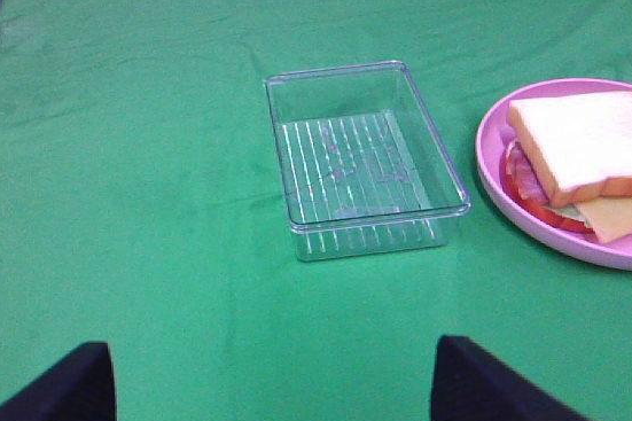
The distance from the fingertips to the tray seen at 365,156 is 42.2 centimetres.
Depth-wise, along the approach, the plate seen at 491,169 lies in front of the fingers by 37.3 centimetres.
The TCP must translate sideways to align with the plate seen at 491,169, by 19.6 centimetres right.
